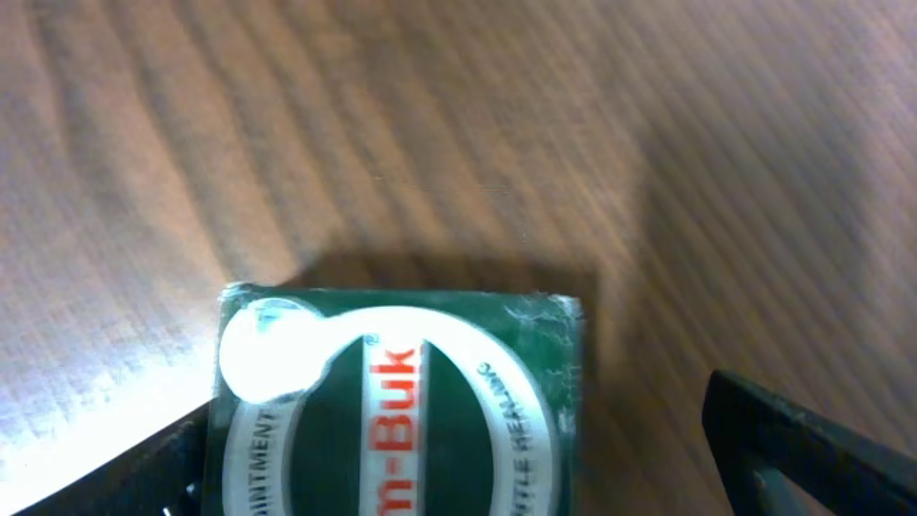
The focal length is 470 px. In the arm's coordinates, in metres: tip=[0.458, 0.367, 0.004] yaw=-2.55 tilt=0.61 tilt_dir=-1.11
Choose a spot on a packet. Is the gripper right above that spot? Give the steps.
Packet: at (396, 402)
Going straight down, the gripper lands at: (453, 426)
Offset right in the picture ≈ -0.012 m
Offset up in the picture ≈ 0.008 m
Picture right, in the arm's axes = (cos(yaw), sin(yaw)) = (cos(-2.55), sin(-2.55)) = (-0.830, -0.558)
Picture up, in the arm's axes = (-sin(yaw), cos(yaw)) = (0.558, -0.830)
Move = offset right * picture right + offset up * picture up = -0.012 * (-0.830, -0.558) + 0.008 * (0.558, -0.830) = (0.014, 0.000) m
Goal = tip + move = (0.458, 0.367) + (0.014, 0.000) = (0.472, 0.367) m
Distance to move = sqrt(0.014^2 + 0.000^2) = 0.014 m
Lined up (within 0.02 m)? 0.014 < 0.02, so yes
